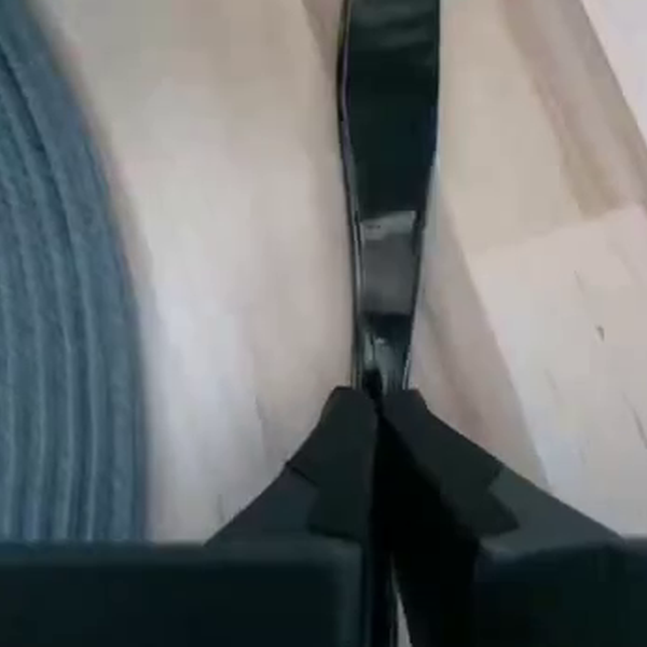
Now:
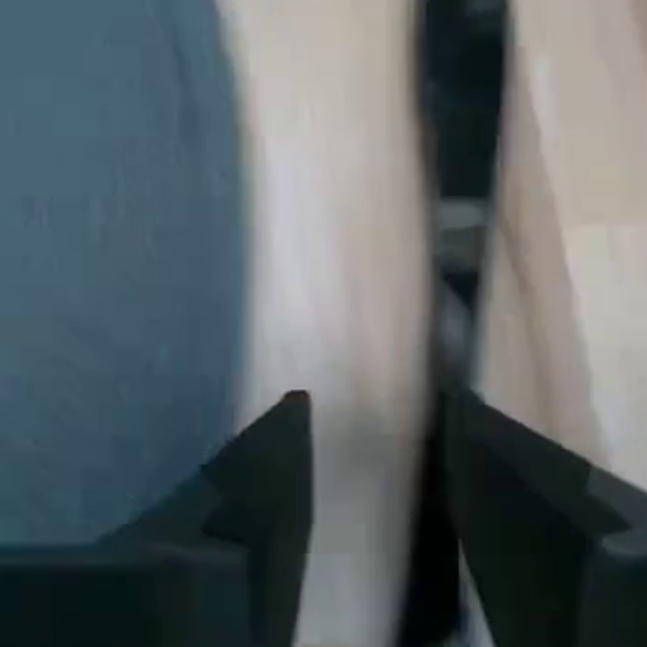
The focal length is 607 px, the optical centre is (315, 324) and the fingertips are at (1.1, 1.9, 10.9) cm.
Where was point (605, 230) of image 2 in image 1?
[511, 249]
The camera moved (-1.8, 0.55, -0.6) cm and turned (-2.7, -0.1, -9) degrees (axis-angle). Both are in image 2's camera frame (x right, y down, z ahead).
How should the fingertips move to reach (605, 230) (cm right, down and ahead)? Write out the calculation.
Match in image 1: (511, 249)
Lens distortion: small
Corrected for the turn = (511, 249) rotated by (2.7, 0.1, 9) degrees = (525, 252)
Disparity in x = 525 - 605 = -80 px
Pixels from centre = 525 - 315 = 210 px
Depth = (focal length × move right - pixels from centre × move ahead) / disparity = (607 × (-1.8) - 210 × (-0.6)) / (-80) = (-1092.6 - (-126)) / (-80) = -966.6 / (-80) = 12.1 cm
Right of the camera = (x - centre x) × depth / focal length = (605 - 315) × 12.1 / 607 = 5.8 cm
Down from the camera = (y - centre y) × depth / focal length = (230 - 324) × 12.1 / 607 = -1.9 cm
Offset = (right, down, depth) - fingertips = (5.8, -1.9, 12.1) - (1.1, 1.9, 10.9) = (4.7, -3.8, 1.2) cm
Between the fingers? no
